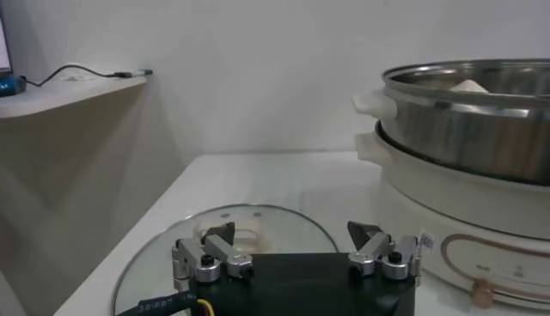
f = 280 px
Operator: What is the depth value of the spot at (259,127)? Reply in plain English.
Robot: The camera sees the spot at (259,127) at a depth of 70.9cm.
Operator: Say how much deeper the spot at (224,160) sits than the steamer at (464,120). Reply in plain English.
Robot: Seen from the camera, the spot at (224,160) lies further off than the steamer at (464,120) by about 45.3cm.
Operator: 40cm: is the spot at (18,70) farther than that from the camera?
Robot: yes
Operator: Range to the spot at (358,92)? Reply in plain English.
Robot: From the look of it, the spot at (358,92) is 65.4cm from the camera.
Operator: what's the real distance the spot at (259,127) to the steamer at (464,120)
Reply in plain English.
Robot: Going straight from the spot at (259,127) to the steamer at (464,120) covers 50.9cm.
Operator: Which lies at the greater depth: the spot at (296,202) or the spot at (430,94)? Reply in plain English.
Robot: Between the spot at (296,202) and the spot at (430,94), the greater distance from the camera belongs to the spot at (296,202).
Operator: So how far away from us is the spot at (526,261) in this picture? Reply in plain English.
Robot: The distance between the camera and the spot at (526,261) comes out to 26.3cm.
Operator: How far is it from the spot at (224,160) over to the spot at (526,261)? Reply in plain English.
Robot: The straight-line distance between the spot at (224,160) and the spot at (526,261) is 57.9cm.
